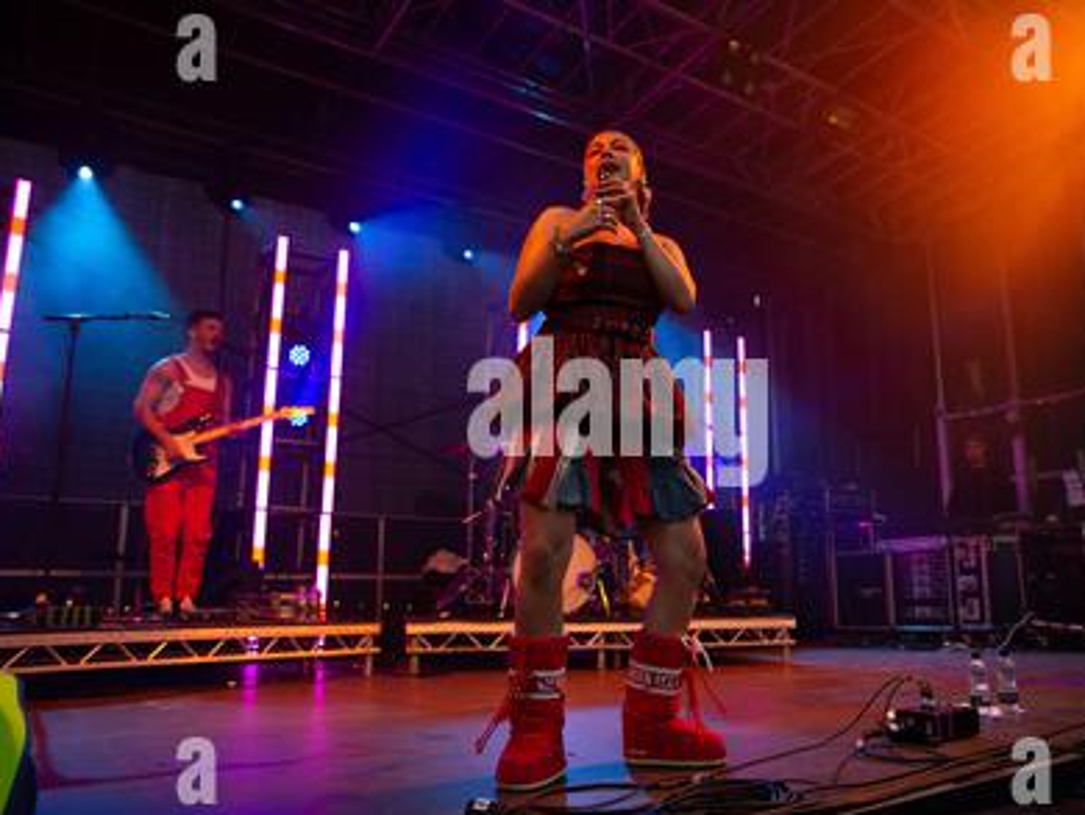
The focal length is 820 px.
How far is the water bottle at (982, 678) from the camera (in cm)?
311.0
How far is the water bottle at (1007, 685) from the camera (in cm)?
304.2
